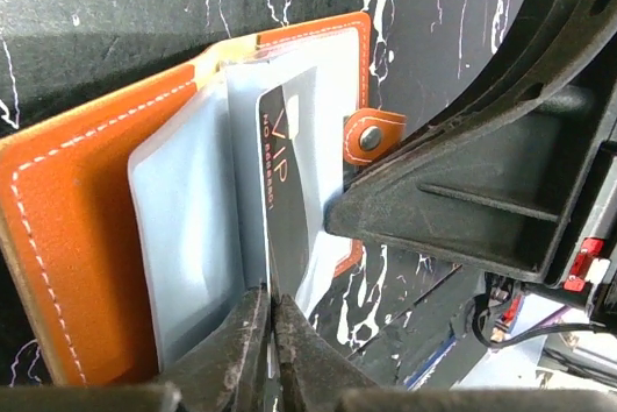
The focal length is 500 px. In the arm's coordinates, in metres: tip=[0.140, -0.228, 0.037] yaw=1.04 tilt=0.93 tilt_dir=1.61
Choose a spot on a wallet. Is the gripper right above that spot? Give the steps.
Wallet: pixel (55, 184)
Going straight down, the gripper lands at: (268, 300)
Offset right in the image ≈ -0.057 m
Offset up in the image ≈ 0.049 m
Image right, in the arm's axes = (cos(yaw), sin(yaw)) = (cos(1.04), sin(1.04)) = (0.506, 0.862)
Image up, in the arm's axes = (-sin(yaw), cos(yaw)) = (-0.862, 0.506)
Move = offset right × image right + offset up × image up = -0.057 × (0.506, 0.862) + 0.049 × (-0.862, 0.506) = (-0.071, -0.024) m
New position = tip + move = (0.140, -0.228) + (-0.071, -0.024) = (0.069, -0.252) m
Distance to move = √((-0.071)² + (-0.024)²) = 0.075 m
Lined up (within 0.02 m)? 0.075 ≥ 0.02, so no
